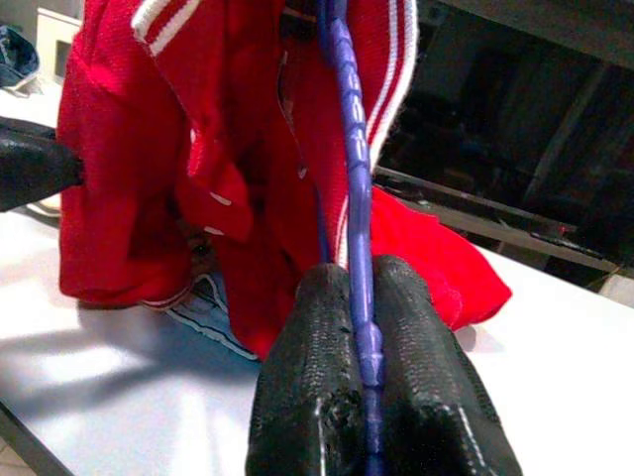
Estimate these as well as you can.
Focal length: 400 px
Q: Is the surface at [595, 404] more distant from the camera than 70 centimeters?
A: No
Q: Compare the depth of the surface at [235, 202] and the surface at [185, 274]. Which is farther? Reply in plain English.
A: The surface at [185, 274] is further.
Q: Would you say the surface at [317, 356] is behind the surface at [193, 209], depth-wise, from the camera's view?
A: No
